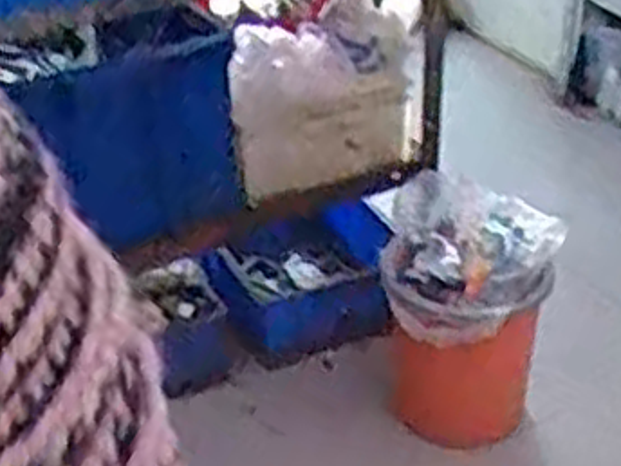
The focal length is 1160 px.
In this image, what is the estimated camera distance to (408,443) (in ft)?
5.937

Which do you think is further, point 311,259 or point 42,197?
point 311,259

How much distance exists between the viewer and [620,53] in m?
2.468

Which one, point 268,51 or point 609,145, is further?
point 609,145

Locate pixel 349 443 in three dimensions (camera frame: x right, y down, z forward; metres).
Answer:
(0.062, 0.340, 1.879)

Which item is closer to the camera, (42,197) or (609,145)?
(42,197)

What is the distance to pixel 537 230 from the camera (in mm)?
1695

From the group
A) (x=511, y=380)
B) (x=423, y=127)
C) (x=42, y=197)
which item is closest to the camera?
(x=42, y=197)

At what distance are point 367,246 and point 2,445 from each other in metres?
1.502

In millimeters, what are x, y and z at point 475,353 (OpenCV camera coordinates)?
(240, 175, 1683)

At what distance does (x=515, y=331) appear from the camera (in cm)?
161.5

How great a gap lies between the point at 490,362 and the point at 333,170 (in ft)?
1.251

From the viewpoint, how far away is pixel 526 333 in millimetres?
1614

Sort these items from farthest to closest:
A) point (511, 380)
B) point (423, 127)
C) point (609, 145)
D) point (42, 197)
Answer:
point (609, 145), point (423, 127), point (511, 380), point (42, 197)

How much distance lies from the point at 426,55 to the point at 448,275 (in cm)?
41.1

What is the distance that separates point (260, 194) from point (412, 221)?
0.854 feet

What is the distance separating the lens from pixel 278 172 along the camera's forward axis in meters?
1.820

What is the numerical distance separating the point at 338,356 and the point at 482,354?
0.283 meters

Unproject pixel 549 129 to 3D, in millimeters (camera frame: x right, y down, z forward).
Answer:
(568, -249, 2742)

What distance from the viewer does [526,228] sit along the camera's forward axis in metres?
1.697

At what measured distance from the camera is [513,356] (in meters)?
1.647

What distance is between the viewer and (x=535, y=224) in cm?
168.5

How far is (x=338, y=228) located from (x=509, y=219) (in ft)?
0.921
